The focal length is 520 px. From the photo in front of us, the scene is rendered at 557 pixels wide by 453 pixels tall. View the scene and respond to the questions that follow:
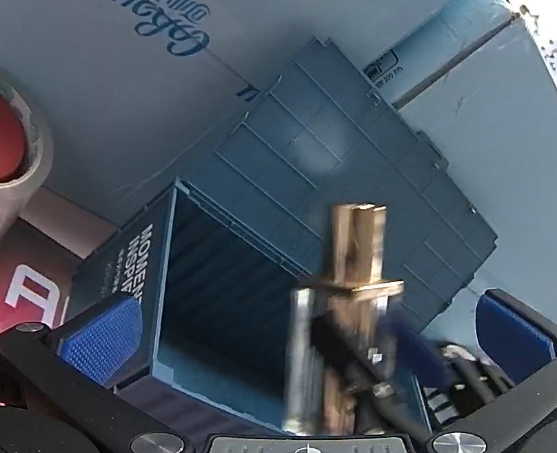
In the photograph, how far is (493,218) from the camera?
0.346 meters

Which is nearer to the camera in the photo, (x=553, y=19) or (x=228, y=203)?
(x=228, y=203)

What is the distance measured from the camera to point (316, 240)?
11.07 inches

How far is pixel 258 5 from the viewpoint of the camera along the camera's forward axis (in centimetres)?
23.2

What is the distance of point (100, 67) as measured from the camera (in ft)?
0.797

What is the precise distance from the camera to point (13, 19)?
0.695 ft

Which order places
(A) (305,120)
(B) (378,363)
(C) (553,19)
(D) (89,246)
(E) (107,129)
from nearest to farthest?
(B) (378,363)
(A) (305,120)
(E) (107,129)
(D) (89,246)
(C) (553,19)

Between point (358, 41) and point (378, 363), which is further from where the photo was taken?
point (358, 41)

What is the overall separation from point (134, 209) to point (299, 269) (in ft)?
0.375

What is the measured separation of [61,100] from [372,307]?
0.190m

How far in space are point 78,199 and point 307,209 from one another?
0.145m

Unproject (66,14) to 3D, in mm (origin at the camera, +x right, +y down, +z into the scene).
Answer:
(-103, -98, 217)

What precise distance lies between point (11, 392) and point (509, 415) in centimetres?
9.0

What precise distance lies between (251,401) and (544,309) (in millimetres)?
330

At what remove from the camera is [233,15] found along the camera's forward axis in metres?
0.234

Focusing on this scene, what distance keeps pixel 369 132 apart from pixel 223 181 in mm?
80

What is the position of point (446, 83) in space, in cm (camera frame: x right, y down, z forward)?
(8.9, -7.5, 25.5)

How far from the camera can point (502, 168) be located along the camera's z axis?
30.9 centimetres

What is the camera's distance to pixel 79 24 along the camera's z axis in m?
0.222

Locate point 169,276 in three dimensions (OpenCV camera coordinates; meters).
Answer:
(-0.059, 0.028, 0.278)

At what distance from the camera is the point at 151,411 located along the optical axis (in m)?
0.177

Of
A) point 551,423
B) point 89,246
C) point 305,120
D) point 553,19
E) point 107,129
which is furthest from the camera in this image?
point 553,19

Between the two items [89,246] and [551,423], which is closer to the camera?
[551,423]
